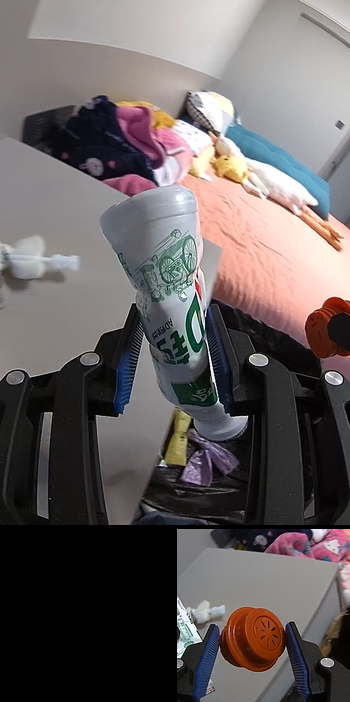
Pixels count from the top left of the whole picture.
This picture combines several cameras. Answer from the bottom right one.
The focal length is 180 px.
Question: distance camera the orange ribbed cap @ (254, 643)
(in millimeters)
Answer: 107 millimeters

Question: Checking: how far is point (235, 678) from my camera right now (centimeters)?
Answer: 28.6 centimeters

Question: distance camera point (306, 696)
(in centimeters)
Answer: 7.1 centimeters

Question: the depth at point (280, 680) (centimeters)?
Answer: 28.5 centimeters

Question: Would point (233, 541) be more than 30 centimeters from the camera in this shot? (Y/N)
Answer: Y

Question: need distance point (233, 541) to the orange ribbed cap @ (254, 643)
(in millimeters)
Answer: 674 millimeters

